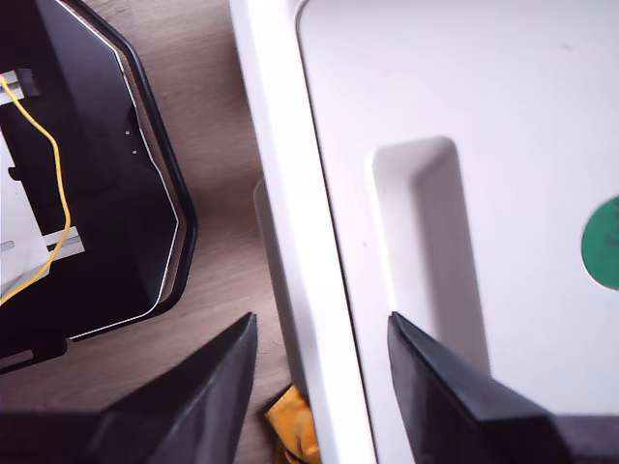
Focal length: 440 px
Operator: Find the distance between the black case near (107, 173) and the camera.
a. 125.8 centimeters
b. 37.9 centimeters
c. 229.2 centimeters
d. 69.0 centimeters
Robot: d.
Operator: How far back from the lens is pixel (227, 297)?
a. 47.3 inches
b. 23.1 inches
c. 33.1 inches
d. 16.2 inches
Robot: c.
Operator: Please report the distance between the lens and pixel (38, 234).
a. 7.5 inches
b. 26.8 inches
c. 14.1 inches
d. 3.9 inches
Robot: b.
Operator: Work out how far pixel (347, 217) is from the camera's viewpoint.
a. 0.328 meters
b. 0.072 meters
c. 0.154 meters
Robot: c.
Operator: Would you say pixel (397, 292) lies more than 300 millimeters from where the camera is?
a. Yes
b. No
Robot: b.
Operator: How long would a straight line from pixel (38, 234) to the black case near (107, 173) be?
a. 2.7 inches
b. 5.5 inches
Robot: b.
